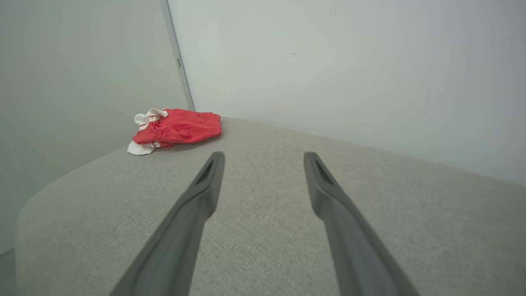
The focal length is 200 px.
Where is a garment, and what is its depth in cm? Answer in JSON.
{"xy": [170, 126], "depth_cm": 42.6}
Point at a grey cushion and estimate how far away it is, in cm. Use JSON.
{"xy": [442, 212], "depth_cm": 22.6}
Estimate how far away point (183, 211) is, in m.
0.071
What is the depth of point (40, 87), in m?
0.594
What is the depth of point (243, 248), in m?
0.213
